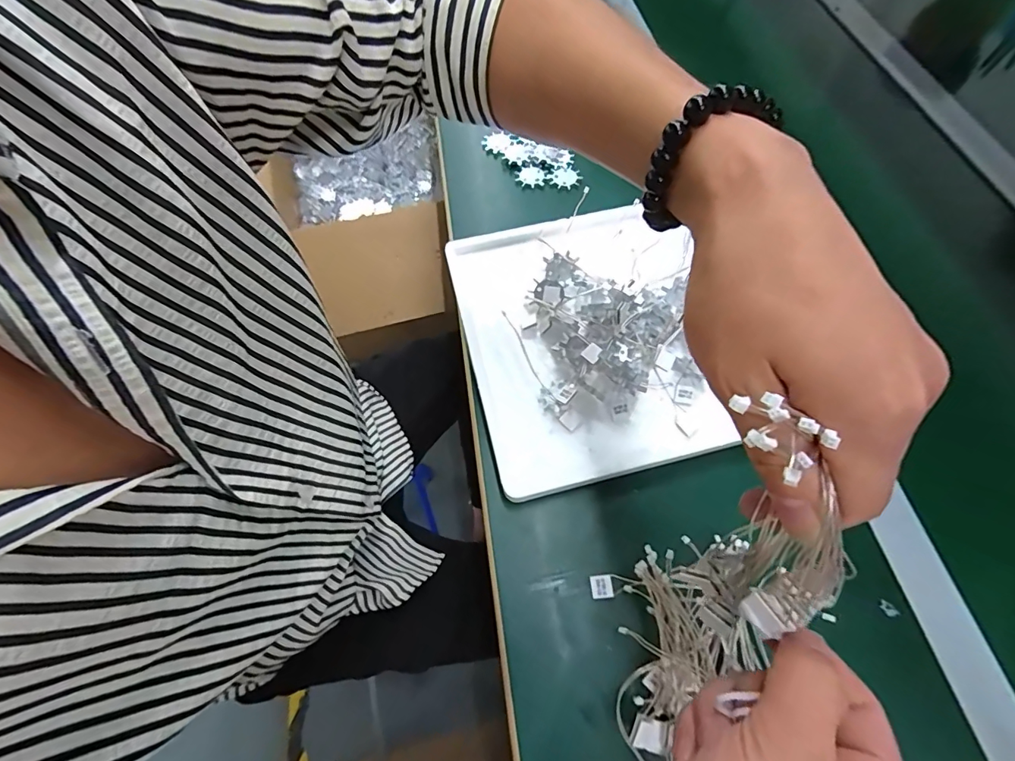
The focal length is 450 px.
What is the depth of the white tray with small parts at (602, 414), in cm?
42.0
